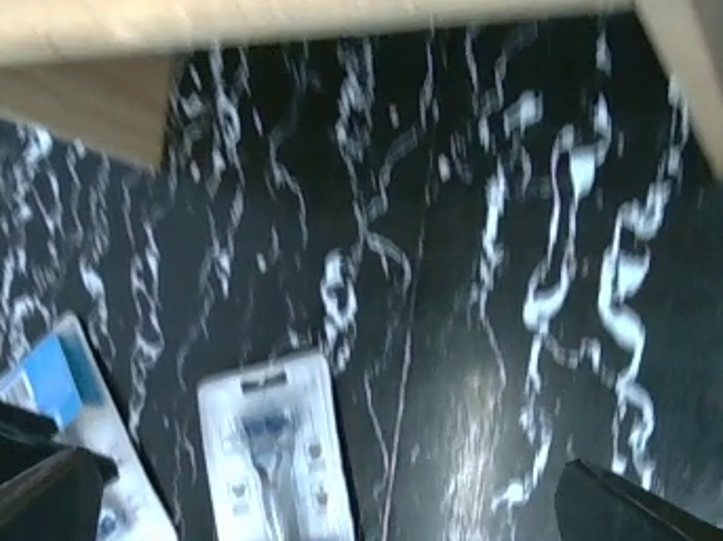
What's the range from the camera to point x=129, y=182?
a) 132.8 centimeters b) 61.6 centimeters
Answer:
b)
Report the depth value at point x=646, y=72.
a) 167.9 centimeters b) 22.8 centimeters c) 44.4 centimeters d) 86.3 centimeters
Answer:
c)
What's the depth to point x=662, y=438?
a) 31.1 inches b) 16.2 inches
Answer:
b)
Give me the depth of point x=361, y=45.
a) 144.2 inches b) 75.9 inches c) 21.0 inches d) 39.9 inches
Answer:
c)
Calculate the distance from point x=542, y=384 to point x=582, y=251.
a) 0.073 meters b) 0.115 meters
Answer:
a)
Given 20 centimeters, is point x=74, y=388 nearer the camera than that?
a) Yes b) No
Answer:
b)
